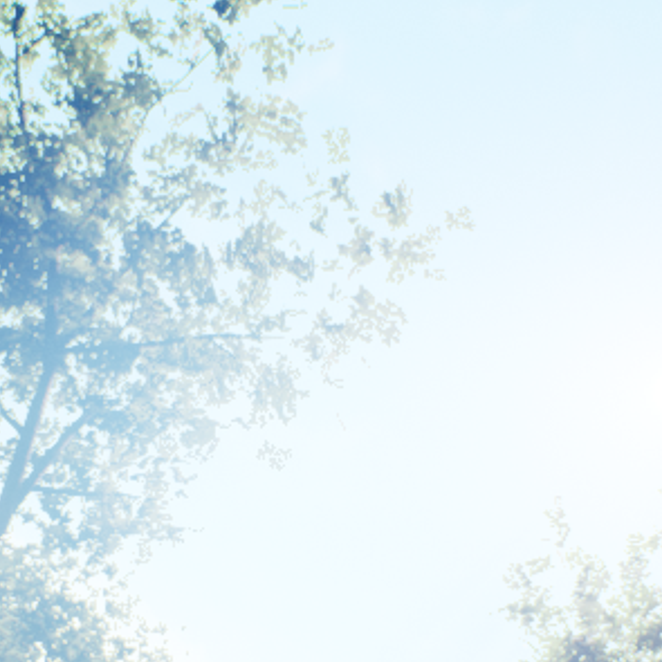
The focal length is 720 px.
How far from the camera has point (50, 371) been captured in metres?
20.4

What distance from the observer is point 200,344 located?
1826 centimetres

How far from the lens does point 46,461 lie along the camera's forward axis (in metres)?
20.8

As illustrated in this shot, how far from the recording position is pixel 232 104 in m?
19.7

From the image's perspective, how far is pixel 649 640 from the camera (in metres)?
23.1

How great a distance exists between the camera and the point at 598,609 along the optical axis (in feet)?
83.2

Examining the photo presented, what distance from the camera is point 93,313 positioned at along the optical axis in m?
21.1

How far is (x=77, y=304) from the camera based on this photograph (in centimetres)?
2322
